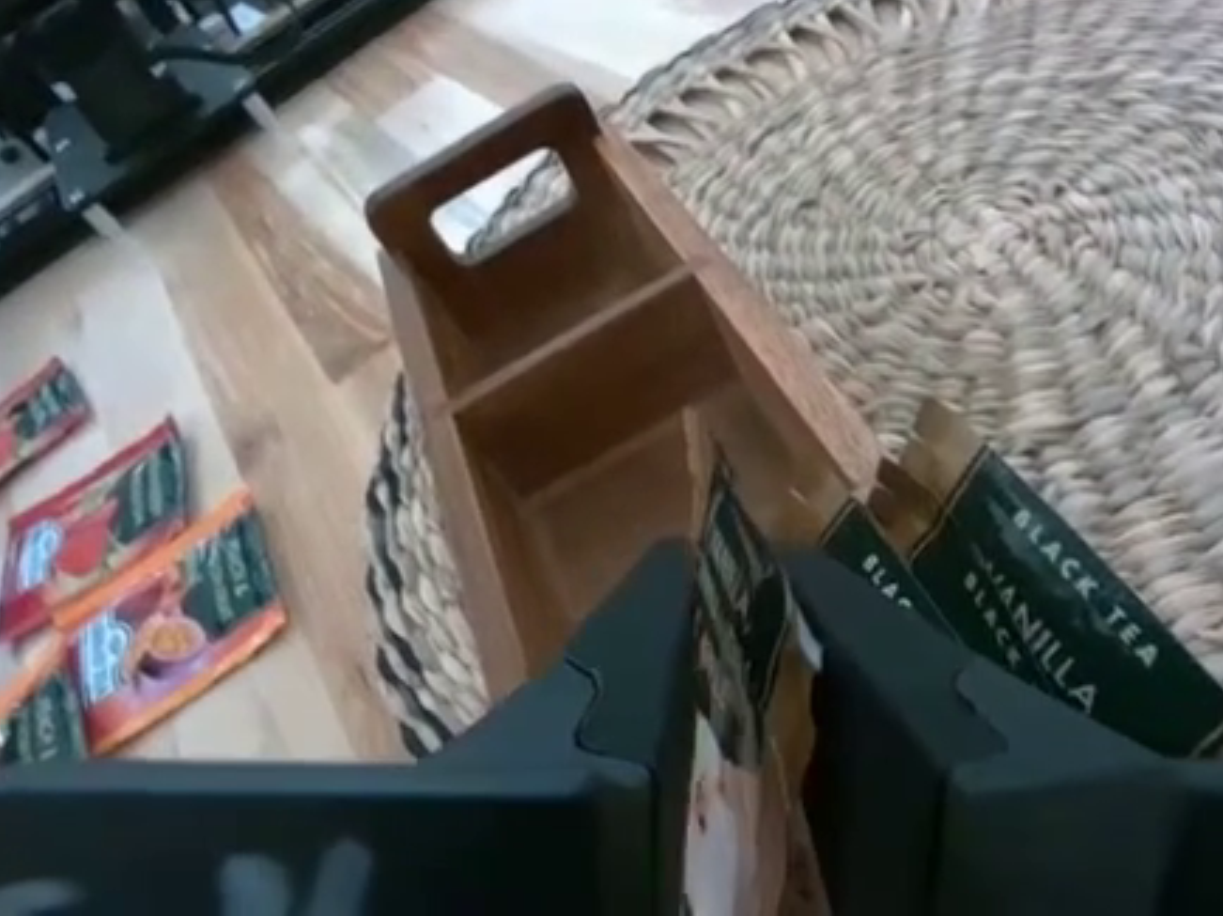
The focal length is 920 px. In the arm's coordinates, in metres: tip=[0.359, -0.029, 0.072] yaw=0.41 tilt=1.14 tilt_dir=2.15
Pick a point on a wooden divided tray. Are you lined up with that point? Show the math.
Wooden divided tray: at (590, 339)
Spot straight below the gripper: (862, 809)
Offset right in the picture ~ -0.039 m
Offset up in the picture ~ 0.092 m
Picture right, in the arm's axes = (cos(yaw), sin(yaw)) = (cos(0.41), sin(0.41)) = (0.917, 0.399)
Picture up, in the arm's axes = (-sin(yaw), cos(yaw)) = (-0.399, 0.917)
Move = offset right * picture right + offset up * picture up = -0.039 * (0.917, 0.399) + 0.092 * (-0.399, 0.917) = (-0.072, 0.069) m
Goal = tip + move = (0.359, -0.029) + (-0.072, 0.069) = (0.287, 0.040) m
Distance to move = sqrt((-0.072)**2 + 0.069**2) = 0.100 m
Lined up (within 0.02 m)? 0.100 >= 0.02, so no
